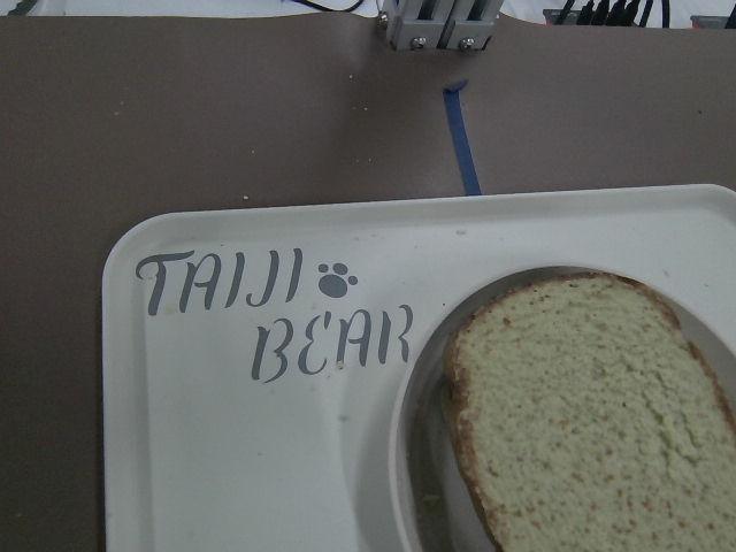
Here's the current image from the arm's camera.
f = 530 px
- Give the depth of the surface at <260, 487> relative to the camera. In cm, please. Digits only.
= 23.5
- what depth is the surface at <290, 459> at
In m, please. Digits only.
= 0.241
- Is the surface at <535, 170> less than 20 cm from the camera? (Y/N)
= N
